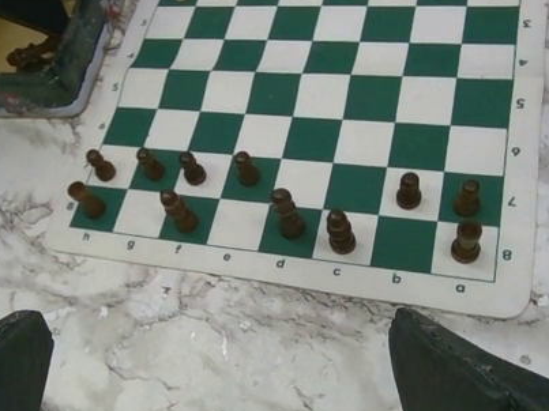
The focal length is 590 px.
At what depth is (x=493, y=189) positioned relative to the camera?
15.24 inches

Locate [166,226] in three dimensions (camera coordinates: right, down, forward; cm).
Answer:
(-7.7, 1.5, 41.9)

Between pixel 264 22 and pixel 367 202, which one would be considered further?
pixel 264 22

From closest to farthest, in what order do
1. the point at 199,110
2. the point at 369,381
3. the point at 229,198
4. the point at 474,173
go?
the point at 369,381 < the point at 474,173 < the point at 229,198 < the point at 199,110

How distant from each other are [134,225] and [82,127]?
0.11 metres

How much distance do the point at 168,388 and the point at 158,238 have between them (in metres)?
0.11

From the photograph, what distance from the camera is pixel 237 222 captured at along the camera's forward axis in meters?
0.41

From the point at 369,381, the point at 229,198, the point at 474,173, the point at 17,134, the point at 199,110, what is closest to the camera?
the point at 369,381

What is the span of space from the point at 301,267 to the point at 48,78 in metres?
0.24

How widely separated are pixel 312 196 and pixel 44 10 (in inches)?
10.76

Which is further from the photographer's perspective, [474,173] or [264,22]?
[264,22]

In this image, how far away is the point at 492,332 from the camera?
13.59 inches

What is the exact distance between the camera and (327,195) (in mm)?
408

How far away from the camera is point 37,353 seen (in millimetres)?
135

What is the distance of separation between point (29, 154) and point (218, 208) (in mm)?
180

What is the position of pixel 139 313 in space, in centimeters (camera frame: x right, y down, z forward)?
(-9.2, 7.3, 39.2)

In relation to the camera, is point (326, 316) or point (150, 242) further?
point (150, 242)

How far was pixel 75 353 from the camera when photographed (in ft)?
1.27

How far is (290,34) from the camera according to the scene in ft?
1.59

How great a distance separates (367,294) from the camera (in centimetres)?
36.8

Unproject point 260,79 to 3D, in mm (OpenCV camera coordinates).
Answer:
(-11, -97, 466)

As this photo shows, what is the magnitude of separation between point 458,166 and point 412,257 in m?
0.07

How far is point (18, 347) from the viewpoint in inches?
4.87
